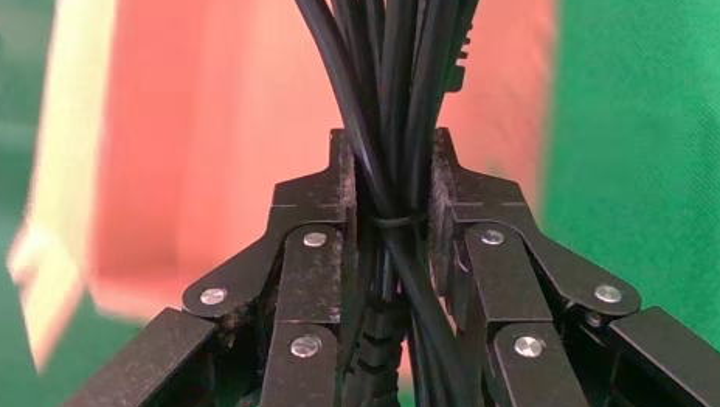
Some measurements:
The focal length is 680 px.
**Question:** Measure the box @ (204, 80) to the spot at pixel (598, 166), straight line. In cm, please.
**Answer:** 17.6

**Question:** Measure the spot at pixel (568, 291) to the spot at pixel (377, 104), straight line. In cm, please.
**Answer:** 5.5

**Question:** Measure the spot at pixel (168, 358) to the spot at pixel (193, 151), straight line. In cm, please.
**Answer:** 22.3

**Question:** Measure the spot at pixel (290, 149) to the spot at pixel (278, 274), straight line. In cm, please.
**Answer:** 17.2

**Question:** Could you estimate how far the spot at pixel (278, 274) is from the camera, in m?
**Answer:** 0.117

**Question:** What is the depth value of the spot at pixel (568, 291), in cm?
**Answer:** 11.0

